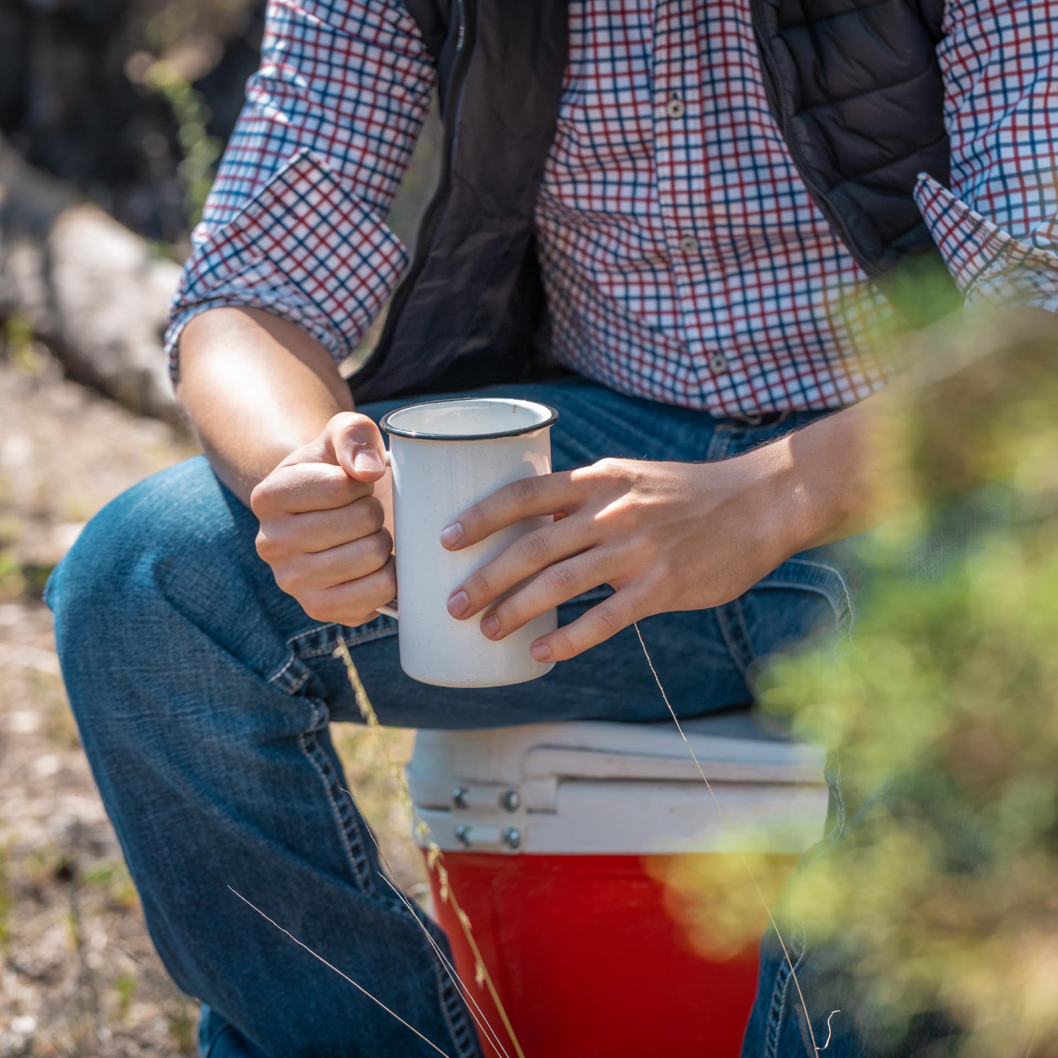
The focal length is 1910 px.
Ignore everything else; how wide is the white enamel mug at (432, 501)? (in centimetres)
7.1
Before I go further, how long is the white enamel mug at (432, 501)? (in centimetres)
13.5
What distance separates the white cooler lid from the camera? (in centimetres)
107.8
Give me the direct distance from the white cooler lid at (617, 786) to the white enamel mug at (432, 501). (in centimetres)
27.1
